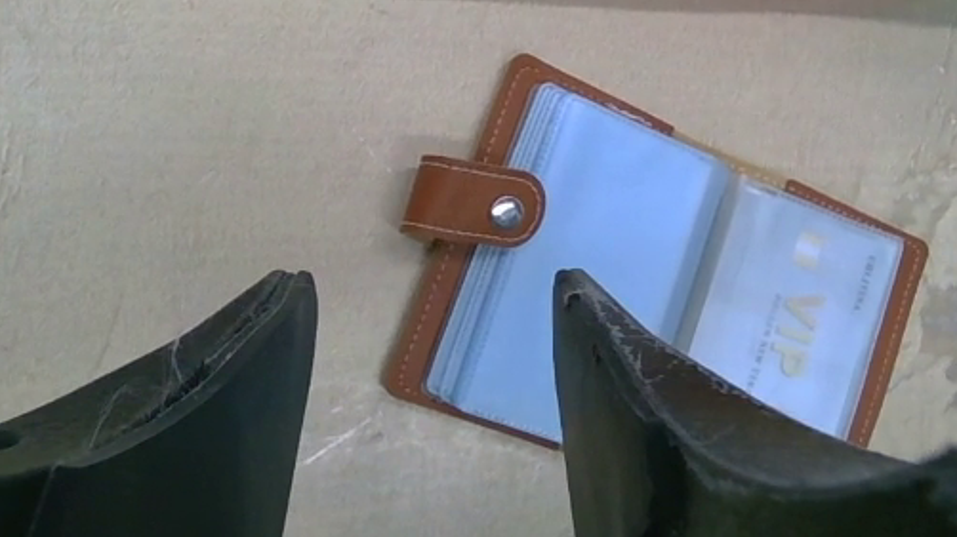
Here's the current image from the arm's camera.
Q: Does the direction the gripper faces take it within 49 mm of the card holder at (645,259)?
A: no
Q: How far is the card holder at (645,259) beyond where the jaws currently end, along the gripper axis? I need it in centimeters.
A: I'd say 5.7 cm.
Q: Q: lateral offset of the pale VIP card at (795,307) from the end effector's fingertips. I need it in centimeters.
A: Around 10.8 cm right.
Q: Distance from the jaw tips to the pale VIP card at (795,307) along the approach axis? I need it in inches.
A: About 2.2 in along the axis.
